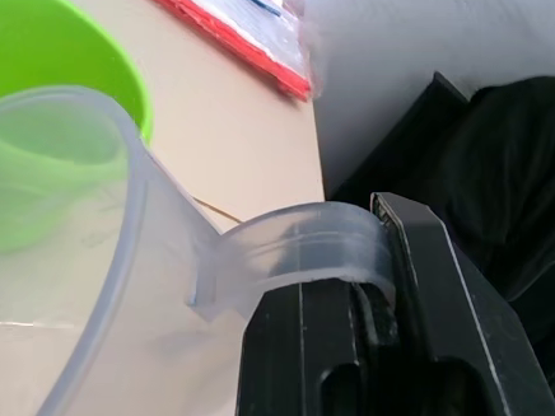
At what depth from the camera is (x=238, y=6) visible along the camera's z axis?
0.592 m

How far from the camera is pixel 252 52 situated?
1.832ft

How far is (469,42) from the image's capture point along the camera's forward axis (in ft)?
2.572

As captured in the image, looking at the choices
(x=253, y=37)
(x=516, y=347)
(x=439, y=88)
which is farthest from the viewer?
(x=439, y=88)

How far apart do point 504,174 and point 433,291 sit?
0.711 metres

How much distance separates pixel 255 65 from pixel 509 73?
478 mm

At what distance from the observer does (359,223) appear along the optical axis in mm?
76

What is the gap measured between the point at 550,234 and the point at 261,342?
2.484ft

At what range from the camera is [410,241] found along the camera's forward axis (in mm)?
72

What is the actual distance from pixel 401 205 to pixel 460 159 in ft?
2.216

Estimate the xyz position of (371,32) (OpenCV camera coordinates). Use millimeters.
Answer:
(145, -271, 774)

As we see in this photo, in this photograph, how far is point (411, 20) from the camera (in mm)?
761

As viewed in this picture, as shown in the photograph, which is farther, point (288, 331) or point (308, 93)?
point (308, 93)

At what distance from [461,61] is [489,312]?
32.70 inches

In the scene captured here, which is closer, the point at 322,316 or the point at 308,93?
the point at 322,316

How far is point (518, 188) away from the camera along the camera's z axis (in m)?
0.701

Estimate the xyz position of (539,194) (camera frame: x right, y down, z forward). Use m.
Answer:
(0.386, -0.021, 0.706)

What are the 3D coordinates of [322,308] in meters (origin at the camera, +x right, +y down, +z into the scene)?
(0.006, 0.013, 0.063)

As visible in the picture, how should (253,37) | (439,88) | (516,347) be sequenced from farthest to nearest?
(439,88) > (253,37) > (516,347)

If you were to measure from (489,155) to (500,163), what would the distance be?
20 mm

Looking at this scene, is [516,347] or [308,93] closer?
[516,347]

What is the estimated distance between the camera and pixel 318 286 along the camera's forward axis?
0.219 ft

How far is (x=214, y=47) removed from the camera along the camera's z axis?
0.560 meters
